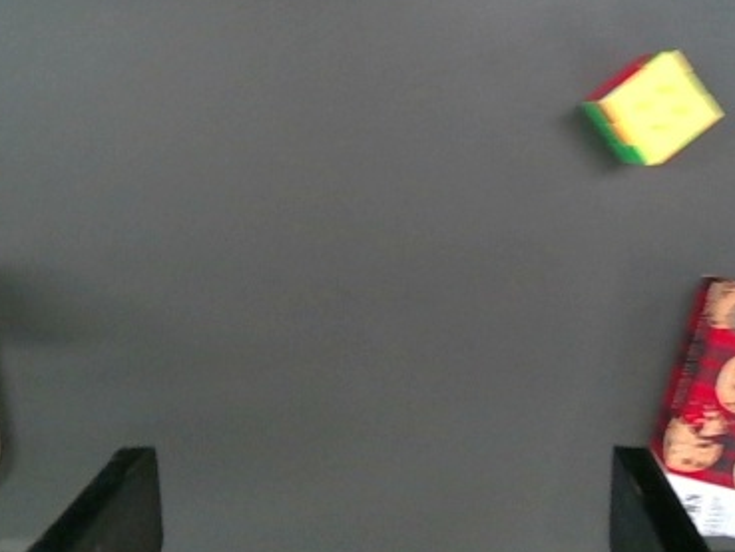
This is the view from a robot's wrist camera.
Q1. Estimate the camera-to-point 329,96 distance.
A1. 54.6 centimetres

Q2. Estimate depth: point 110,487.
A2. 13.1 centimetres

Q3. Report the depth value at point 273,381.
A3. 59.2 centimetres

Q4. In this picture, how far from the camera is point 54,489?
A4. 61.1 centimetres

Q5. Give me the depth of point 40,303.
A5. 58.0 centimetres

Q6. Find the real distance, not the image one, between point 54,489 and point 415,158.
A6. 36.7 centimetres

